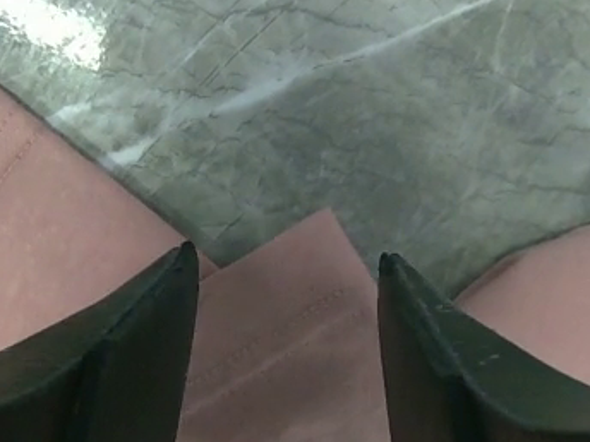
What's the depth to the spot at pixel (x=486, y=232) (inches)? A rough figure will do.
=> 7in.
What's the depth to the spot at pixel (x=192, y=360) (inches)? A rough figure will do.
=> 7in.
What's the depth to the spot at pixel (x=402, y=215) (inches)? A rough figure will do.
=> 7in.
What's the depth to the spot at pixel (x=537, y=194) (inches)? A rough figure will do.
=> 7in.
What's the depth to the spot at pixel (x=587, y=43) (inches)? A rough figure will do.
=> 7in.
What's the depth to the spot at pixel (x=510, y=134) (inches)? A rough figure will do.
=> 7in.
